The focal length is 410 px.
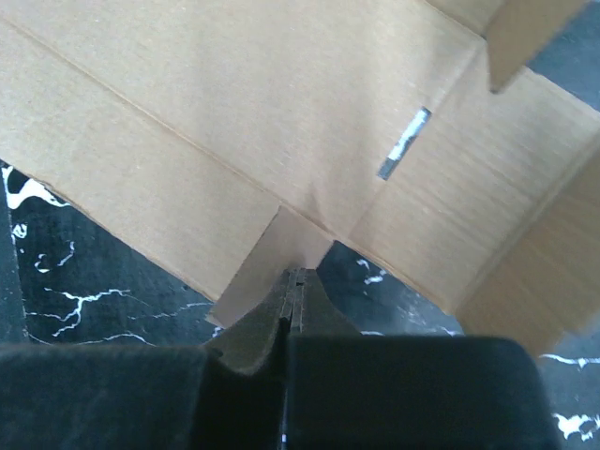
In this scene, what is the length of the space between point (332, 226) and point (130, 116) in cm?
9.2

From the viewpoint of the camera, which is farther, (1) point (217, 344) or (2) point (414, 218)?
(2) point (414, 218)

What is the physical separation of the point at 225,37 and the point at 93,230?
99mm

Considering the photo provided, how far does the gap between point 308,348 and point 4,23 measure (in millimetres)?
200

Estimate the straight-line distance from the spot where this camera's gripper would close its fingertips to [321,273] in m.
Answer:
0.02

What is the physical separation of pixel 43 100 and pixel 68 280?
0.253 feet

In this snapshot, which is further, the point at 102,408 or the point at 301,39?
the point at 301,39

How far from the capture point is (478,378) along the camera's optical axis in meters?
0.03

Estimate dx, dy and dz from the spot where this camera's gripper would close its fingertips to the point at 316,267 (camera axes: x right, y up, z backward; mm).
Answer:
(8, 2, -16)

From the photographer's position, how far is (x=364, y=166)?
15.5 centimetres

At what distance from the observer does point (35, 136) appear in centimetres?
17.2

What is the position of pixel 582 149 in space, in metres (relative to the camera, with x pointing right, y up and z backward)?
(0.103, 0.028, -0.143)

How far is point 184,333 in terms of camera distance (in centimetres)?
18.2

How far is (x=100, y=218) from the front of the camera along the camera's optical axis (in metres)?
0.17

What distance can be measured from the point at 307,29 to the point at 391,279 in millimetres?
102

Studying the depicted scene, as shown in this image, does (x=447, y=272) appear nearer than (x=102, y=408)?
No

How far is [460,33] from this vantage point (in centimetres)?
14.3

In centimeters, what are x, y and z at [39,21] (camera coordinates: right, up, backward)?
(-10.3, 8.0, -16.4)

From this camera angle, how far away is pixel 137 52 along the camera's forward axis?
0.16 meters

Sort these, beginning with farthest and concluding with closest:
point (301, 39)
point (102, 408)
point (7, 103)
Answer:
1. point (7, 103)
2. point (301, 39)
3. point (102, 408)

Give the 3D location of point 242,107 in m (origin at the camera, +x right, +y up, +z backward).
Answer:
(-0.022, 0.045, -0.158)

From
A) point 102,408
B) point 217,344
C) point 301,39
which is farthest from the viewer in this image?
point 301,39

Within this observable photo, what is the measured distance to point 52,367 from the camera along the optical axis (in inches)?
1.30

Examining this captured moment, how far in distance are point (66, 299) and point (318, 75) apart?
14.8 centimetres

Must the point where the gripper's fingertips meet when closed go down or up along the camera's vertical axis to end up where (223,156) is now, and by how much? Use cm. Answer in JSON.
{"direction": "up", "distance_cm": 4.6}

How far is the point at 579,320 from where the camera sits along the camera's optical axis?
0.13m

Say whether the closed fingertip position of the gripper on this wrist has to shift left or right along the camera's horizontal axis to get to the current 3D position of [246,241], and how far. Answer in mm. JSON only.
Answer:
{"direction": "left", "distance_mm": 21}
